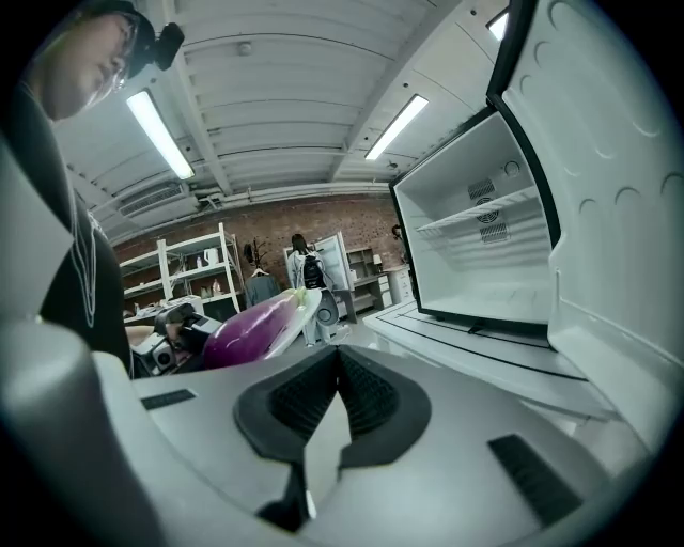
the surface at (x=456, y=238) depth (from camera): 0.5m.
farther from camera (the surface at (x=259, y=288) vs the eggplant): The surface at (x=259, y=288).
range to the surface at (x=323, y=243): 2.3m.
